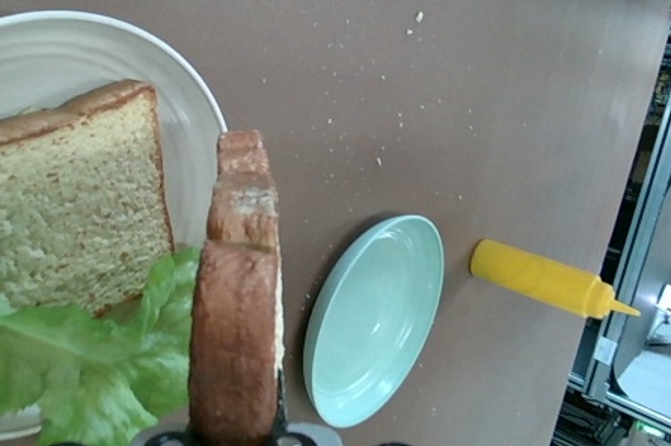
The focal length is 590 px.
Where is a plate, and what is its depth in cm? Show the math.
Location: (377, 300)
Opposite edges: (323, 416), (422, 217)
Size in the image = sqrt((422 - 323)^2 + (416 - 217)^2) = 222 px
Physical size ≈ 19.7 cm
Distance = focal length * physical size / size in the image = 590 * 19.7 / 222 = 52.4 cm
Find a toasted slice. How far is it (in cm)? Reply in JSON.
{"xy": [42, 204], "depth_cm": 26.3}
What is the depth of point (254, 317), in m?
0.11
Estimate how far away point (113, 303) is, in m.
0.30
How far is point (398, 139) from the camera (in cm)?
51.4
